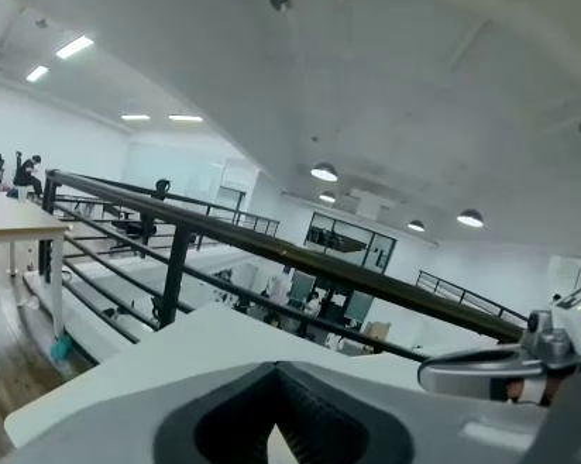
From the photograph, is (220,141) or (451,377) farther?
(220,141)

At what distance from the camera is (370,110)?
393.2 centimetres

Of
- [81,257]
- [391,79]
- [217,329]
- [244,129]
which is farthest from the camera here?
[244,129]

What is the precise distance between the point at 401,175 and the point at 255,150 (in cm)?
408.6

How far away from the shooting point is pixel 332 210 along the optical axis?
8013 millimetres

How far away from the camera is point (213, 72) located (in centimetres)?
242.0

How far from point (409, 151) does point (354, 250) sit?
4344 mm

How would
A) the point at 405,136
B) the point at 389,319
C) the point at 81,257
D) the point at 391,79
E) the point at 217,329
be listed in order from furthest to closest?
the point at 389,319 > the point at 405,136 > the point at 391,79 > the point at 81,257 > the point at 217,329

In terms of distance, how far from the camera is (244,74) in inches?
114.72

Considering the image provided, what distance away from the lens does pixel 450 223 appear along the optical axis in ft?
22.57

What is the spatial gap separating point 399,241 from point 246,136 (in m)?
6.76

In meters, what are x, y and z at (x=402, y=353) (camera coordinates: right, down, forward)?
(0.416, 0.427, 0.653)

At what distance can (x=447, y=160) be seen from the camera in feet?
14.02

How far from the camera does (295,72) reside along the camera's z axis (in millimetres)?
3483

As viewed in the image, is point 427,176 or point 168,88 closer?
point 168,88

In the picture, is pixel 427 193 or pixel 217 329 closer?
pixel 217 329

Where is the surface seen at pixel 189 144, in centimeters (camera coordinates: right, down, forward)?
(-278.3, -253.6, 552.4)

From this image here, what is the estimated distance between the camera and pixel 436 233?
7.27 metres

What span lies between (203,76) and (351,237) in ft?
23.13

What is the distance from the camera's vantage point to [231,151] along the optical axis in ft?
17.94

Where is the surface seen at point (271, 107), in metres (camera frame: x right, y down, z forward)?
(-0.354, -2.541, 4.103)

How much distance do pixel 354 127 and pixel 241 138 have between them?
2538 millimetres

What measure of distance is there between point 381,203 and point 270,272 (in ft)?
16.38
